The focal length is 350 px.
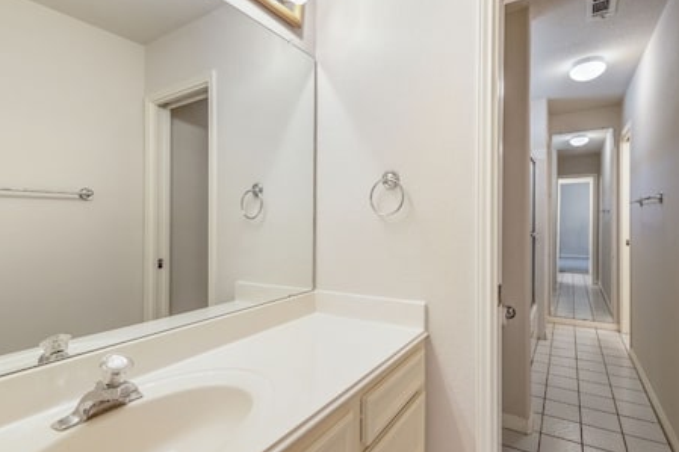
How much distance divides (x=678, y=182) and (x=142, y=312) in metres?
2.41

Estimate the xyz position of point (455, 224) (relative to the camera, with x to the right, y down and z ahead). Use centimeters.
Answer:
(43, 0, 121)

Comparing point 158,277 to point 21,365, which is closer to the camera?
point 21,365

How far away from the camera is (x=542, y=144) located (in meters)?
3.34

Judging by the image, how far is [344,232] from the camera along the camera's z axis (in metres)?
1.50

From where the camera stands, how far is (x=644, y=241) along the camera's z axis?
7.55 ft

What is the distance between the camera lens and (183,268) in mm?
1236

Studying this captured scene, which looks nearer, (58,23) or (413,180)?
(58,23)

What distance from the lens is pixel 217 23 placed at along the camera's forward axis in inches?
50.5

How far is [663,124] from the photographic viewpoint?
1876mm

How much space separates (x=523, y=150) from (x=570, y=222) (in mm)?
7431

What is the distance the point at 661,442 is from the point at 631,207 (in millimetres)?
1911

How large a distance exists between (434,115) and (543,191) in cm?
270

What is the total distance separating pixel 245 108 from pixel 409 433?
132 cm

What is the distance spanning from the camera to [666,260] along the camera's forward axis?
1806 millimetres

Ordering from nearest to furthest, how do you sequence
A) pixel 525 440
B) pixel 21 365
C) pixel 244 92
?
pixel 21 365, pixel 244 92, pixel 525 440

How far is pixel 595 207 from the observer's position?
584 centimetres

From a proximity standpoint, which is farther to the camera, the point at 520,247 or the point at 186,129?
the point at 520,247

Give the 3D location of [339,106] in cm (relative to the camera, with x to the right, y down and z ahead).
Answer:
(2, -51, 152)

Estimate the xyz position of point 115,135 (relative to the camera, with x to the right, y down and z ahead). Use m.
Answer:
(-0.60, -0.25, 1.07)

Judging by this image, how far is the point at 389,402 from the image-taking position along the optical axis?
1028 millimetres

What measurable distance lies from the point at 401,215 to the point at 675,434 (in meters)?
1.91

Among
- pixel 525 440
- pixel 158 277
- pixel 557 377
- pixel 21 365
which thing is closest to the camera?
pixel 21 365
